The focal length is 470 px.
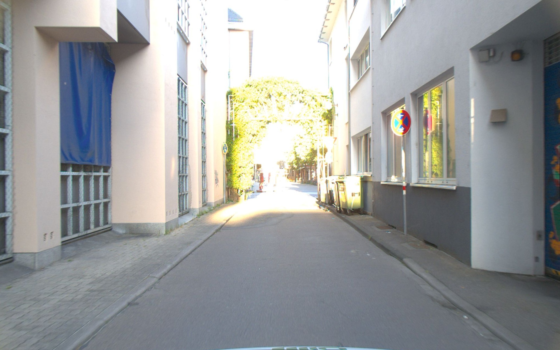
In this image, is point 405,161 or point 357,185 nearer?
point 405,161

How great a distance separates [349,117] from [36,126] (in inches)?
602

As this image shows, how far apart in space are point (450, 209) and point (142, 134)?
24.4ft

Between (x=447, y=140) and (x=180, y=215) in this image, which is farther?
(x=180, y=215)

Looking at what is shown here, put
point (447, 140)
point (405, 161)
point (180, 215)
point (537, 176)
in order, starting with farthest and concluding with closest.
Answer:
point (180, 215)
point (405, 161)
point (447, 140)
point (537, 176)

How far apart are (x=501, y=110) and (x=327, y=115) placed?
66.8ft

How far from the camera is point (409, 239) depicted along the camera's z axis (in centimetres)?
1044

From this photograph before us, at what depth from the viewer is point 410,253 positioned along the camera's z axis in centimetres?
885

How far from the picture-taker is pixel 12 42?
726 cm

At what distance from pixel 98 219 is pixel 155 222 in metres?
1.41

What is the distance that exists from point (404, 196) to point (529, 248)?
179 inches

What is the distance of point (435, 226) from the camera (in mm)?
9548

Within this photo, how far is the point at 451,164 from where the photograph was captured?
8.99m

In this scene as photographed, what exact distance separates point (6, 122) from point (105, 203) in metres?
4.38

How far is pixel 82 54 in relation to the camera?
9773 mm

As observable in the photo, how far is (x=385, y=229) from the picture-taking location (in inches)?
486

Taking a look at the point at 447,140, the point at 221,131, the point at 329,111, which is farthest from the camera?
the point at 329,111

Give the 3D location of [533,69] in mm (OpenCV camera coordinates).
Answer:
(3727, -1468, 7056)

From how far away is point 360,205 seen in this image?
55.5 ft

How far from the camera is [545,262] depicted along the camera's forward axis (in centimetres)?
702

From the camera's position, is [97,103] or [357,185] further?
[357,185]

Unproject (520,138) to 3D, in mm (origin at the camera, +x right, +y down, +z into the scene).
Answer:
(3583, -491, 7140)

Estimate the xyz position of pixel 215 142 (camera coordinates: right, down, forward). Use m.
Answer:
(-3.19, -1.32, 21.79)
